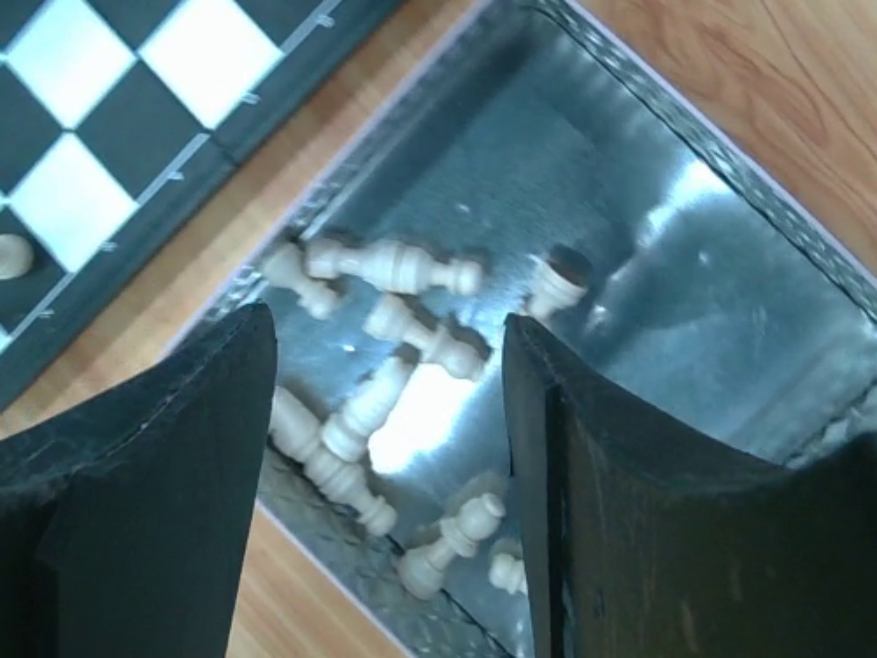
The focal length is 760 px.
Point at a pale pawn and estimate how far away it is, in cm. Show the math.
Location: (388, 264)
Edge pixels: (305, 249), (481, 283)
Size in the image = sqrt((481 - 305)^2 + (283 - 249)^2) = 179 px
Real size ≈ 6.0 cm
Depth = focal length * real size / size in the image = 760 * 6.0 / 179 = 25.5 cm
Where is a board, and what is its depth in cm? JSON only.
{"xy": [32, 6], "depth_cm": 25.8}
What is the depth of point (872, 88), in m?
0.238
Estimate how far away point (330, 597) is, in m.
0.282
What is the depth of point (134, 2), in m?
0.253
